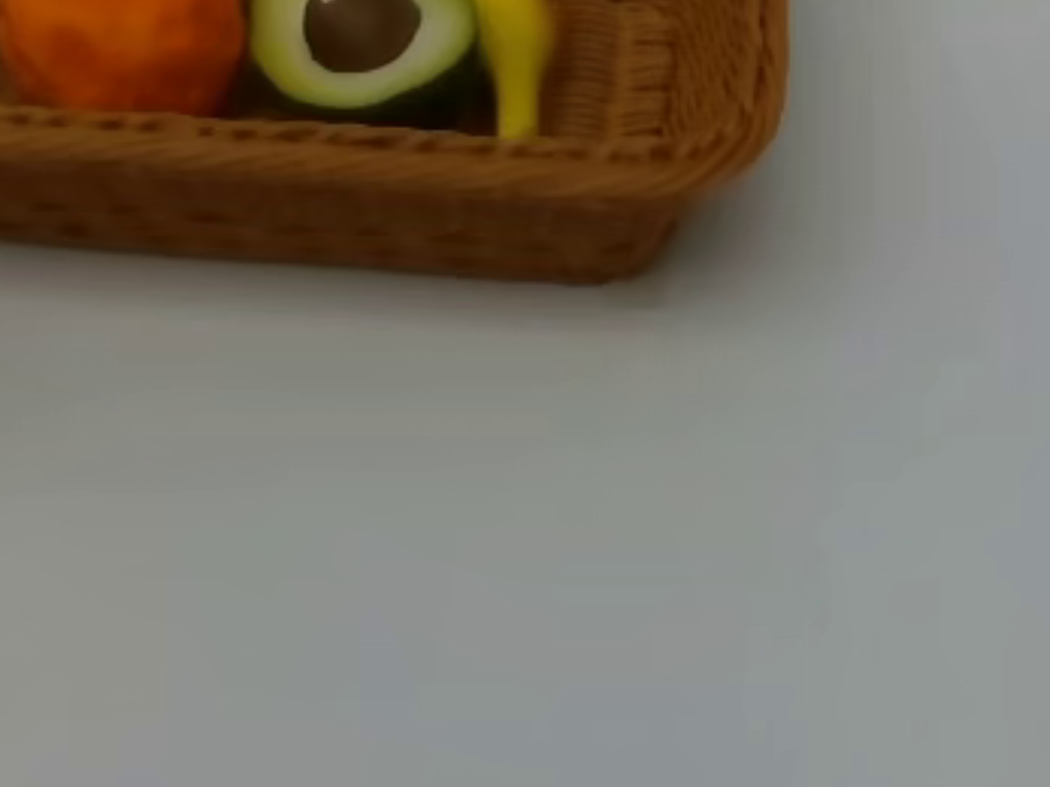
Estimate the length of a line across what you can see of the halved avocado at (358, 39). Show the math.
Actual size ≈ 7.2 cm
Endpoints: (252, 39), (476, 39)
Size in the image = 476 - 252 = 224 px
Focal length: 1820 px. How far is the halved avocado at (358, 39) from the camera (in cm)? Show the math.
Depth = focal length × actual size / size in the image = 1820 × 7.2 / 224 = 58.5 cm
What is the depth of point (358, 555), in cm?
48.9
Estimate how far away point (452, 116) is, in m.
0.577
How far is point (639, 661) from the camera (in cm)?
46.5
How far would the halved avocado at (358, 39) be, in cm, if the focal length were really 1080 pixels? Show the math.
Depth = focal length × actual size / size in the image = 1080 × 7.2 / 224 = 34.7 cm
